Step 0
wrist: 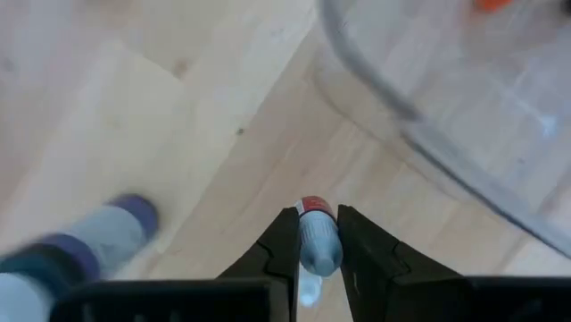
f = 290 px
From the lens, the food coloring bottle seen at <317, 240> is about 8.8 centimetres away.
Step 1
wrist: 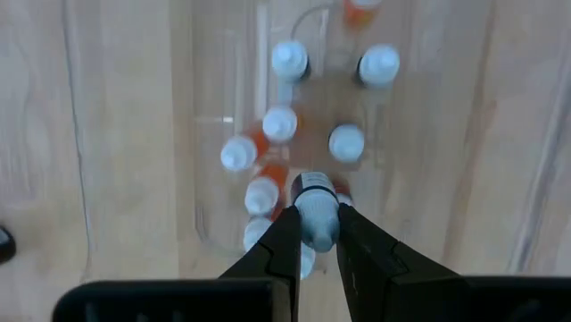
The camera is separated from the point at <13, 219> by 22.2 centimetres.
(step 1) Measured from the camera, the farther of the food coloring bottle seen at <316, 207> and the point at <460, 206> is the point at <460, 206>.
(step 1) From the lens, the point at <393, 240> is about 7.5 centimetres away.
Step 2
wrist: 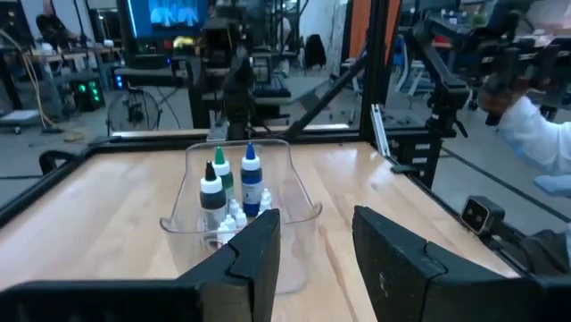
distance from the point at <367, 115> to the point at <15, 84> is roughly 476.6 centimetres
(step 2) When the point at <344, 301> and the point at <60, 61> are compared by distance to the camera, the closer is the point at <344, 301>.
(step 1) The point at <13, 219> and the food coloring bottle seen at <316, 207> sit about 25.6 centimetres from each other.
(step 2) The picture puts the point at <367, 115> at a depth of 77.5 centimetres.
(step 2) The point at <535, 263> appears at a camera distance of 35.6 centimetres.
